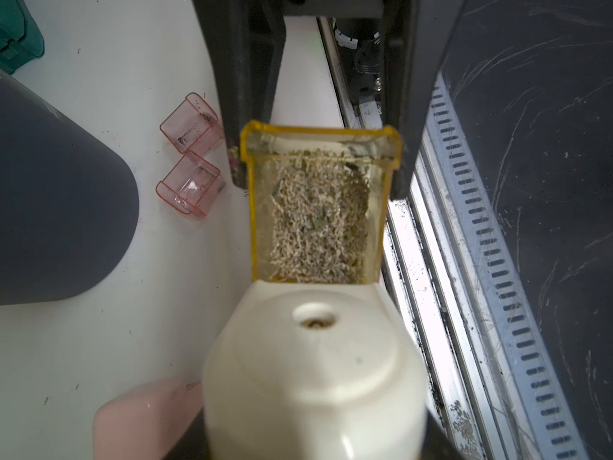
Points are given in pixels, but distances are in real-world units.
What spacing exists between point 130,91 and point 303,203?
0.41 metres

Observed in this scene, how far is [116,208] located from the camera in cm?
29.0

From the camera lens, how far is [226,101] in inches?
3.47

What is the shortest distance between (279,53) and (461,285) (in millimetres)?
264

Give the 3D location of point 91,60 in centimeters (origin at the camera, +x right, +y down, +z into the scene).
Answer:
(-31.6, -23.4, 38.8)

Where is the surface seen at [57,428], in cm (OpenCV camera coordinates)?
(-26.4, 19.7, 28.2)

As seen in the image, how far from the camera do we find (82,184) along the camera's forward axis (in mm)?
248

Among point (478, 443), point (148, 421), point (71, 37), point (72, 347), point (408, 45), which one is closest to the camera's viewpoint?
point (408, 45)

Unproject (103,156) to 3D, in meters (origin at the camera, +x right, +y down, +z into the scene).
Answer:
(-0.222, -0.075, 0.288)

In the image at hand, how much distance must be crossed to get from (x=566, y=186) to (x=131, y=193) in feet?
1.64

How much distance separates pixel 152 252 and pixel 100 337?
10.2cm

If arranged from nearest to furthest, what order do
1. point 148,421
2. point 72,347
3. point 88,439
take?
point 148,421
point 88,439
point 72,347

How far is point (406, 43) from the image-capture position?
0.246ft

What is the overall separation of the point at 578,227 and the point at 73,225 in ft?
1.66

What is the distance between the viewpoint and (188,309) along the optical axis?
29.3cm

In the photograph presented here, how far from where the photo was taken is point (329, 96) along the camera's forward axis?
0.33m

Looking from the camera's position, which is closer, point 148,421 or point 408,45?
point 408,45

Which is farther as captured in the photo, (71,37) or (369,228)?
(71,37)

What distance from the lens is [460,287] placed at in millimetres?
264

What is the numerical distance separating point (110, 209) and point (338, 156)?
11.68 inches

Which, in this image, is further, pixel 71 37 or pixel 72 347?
pixel 71 37

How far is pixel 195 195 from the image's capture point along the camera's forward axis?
1.054 feet

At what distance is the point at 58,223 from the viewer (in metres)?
0.23
